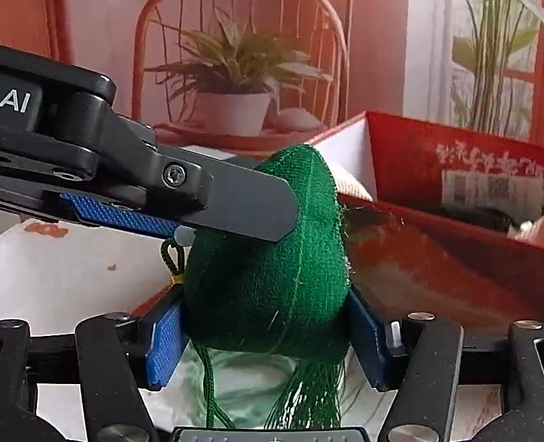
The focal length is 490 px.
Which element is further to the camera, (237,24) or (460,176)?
(237,24)

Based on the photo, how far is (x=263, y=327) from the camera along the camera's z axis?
0.132 m

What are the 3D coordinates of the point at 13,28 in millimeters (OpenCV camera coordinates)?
(-536, -386, 857)

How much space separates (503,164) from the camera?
484 mm

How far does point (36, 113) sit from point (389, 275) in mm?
309

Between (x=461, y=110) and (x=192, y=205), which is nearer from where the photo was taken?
(x=192, y=205)

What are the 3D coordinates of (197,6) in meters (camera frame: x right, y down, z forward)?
(-0.140, -0.396, 0.847)

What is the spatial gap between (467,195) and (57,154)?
50.5 centimetres

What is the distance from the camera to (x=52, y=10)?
0.843 meters

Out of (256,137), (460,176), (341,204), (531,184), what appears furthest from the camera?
(256,137)

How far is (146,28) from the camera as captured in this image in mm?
867

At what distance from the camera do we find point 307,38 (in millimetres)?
872

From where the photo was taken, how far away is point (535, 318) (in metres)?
0.298

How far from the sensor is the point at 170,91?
929mm

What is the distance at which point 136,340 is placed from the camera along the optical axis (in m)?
0.097

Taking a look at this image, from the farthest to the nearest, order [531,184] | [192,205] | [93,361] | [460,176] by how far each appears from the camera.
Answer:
[460,176]
[531,184]
[192,205]
[93,361]

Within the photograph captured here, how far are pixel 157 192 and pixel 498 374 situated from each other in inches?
3.38

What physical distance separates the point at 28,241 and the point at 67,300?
0.143 metres

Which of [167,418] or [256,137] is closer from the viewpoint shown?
[167,418]

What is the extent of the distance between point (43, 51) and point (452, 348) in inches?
39.69

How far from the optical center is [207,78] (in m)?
0.914

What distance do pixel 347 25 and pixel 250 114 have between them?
0.838 feet

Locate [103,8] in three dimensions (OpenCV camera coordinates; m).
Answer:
(-0.328, -0.404, 0.845)
